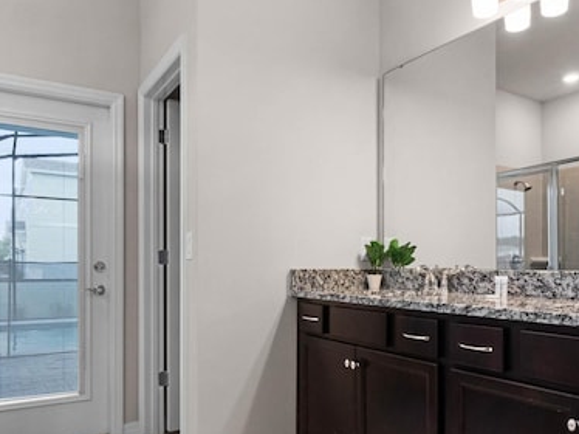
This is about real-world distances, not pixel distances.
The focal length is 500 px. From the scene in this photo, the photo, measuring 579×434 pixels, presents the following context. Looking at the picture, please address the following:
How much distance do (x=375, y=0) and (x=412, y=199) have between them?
3.71ft

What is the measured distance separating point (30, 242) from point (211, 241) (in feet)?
4.13

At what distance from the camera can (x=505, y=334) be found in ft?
4.60

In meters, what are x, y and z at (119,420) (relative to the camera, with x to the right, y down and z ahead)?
(-1.00, 1.20, 2.83)

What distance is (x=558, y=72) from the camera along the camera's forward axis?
1982 mm

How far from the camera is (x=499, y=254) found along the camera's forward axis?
6.97 ft

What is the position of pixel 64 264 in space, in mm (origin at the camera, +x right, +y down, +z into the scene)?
(-1290, 280, 2857)

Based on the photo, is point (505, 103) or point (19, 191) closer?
point (505, 103)

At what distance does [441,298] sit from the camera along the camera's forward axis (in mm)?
1980

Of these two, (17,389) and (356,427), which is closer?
(356,427)

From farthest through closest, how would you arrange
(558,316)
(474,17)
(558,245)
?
(474,17)
(558,245)
(558,316)

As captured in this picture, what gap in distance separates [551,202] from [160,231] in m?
2.09

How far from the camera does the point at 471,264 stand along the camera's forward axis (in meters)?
2.25

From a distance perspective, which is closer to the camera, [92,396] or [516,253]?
[516,253]

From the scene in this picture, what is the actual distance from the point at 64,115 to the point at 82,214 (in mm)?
570

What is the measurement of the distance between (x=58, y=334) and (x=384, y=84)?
2.30 meters

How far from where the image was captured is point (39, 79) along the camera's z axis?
2.85 metres

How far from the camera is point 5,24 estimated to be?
2.80 metres

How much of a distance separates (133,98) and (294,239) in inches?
56.8

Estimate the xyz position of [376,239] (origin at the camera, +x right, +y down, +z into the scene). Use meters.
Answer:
(0.48, 0.13, 2.69)

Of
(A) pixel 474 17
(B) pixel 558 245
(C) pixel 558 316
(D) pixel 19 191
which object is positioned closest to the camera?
(C) pixel 558 316

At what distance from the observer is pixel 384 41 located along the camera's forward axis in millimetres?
2798

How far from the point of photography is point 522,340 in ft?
4.46
